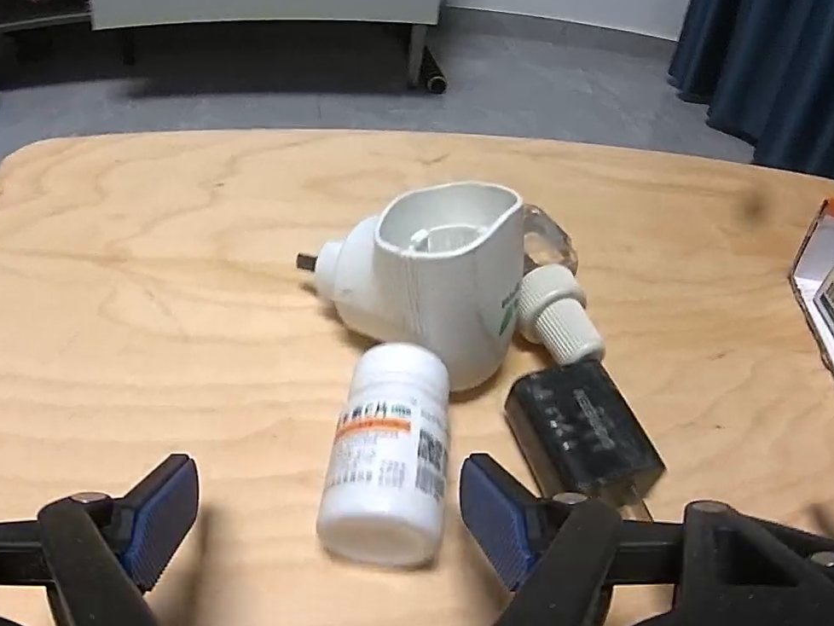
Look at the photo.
1. ok so the white pill bottle and the wooden table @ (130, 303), which one is further away from the camera in this shot
The wooden table
2. Quick one: is the white pill bottle under 60 mm wide? Yes or no?
Yes
3. What's the as-the-crow-flies distance from the wooden table to the white pill bottle @ (390, 465)?
130 mm
4. Determine the length of the white pill bottle.
64 mm
